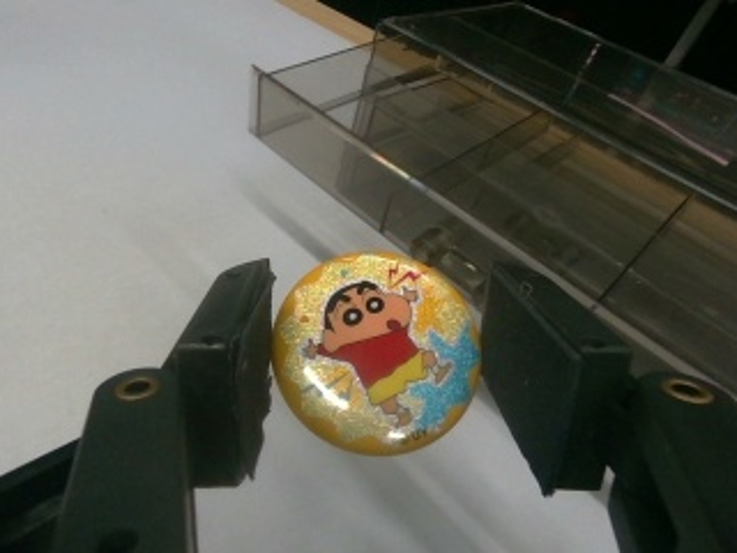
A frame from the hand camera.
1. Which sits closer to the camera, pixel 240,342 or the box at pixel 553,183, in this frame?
Pixel 240,342 is nearer.
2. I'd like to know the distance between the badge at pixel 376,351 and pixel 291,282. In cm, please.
Around 16.5 centimetres, point to point.
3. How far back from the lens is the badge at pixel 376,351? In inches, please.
Roughly 3.4 inches.
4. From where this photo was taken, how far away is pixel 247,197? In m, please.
Looks like 0.285 metres.
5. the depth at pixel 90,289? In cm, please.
Estimated at 21.6 centimetres.
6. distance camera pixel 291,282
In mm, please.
Approximately 247 millimetres.
